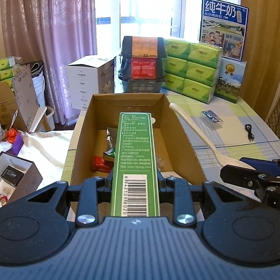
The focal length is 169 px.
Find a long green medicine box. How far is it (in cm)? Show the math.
Location: (135, 144)
Edge pixels: (113, 164), (156, 164)
Size in pixels = 156 - 113 = 43 px
Physical size ≈ 2.9 cm
Distance from the camera = focal length × physical size / size in pixels = 169 × 2.9 / 43 = 11.4 cm
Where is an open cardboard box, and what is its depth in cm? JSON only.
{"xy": [175, 130], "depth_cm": 39.7}
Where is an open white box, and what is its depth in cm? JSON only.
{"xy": [3, 180], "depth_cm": 61.2}
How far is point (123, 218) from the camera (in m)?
0.06
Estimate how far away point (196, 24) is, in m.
1.17
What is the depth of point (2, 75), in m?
0.96
